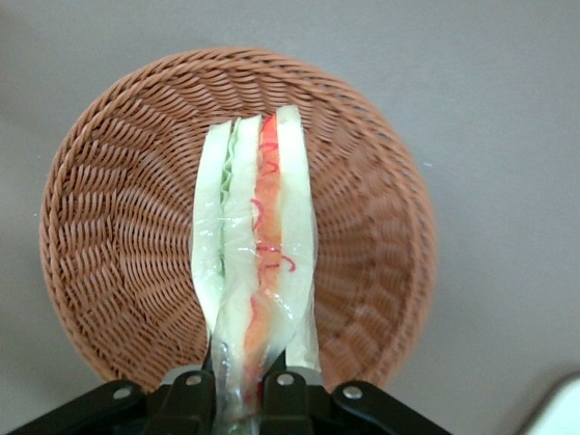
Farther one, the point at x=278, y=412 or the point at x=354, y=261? the point at x=354, y=261
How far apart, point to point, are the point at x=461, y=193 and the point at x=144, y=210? 10.2 inches
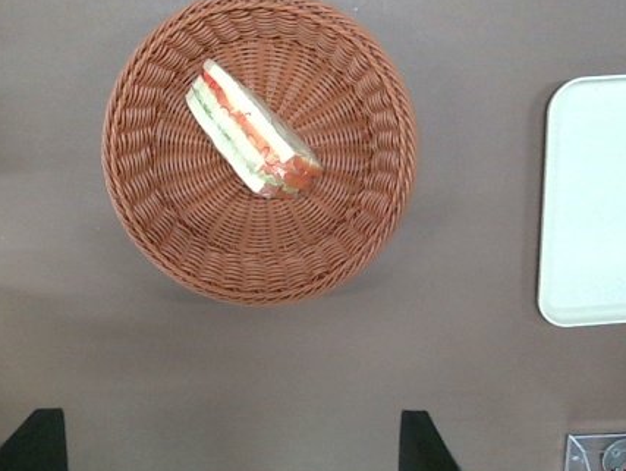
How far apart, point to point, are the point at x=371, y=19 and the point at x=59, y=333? 18.5 inches
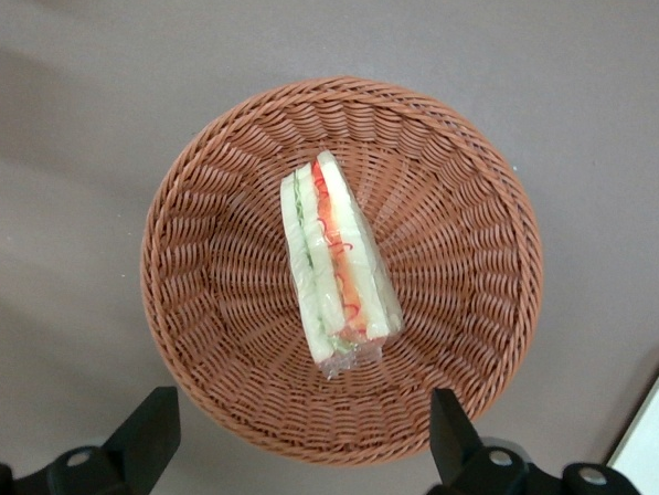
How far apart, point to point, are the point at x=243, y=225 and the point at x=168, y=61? 5.6 inches
